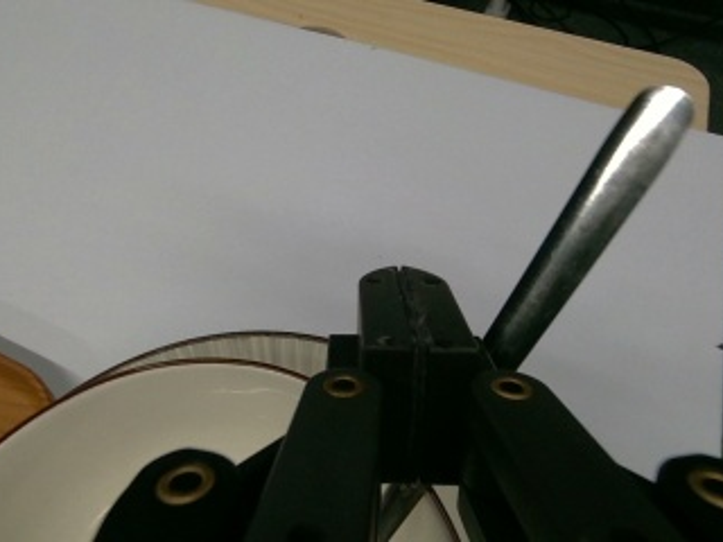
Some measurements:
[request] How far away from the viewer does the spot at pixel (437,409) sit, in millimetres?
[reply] ~80 mm
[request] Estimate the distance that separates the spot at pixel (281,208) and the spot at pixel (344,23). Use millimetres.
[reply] ~180 mm
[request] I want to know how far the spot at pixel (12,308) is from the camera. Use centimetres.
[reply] ~20.2 cm
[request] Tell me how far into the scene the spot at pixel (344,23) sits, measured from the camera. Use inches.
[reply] ~13.3 in
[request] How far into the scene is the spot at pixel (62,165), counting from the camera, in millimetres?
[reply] ~245 mm
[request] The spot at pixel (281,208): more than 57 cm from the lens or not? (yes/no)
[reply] no
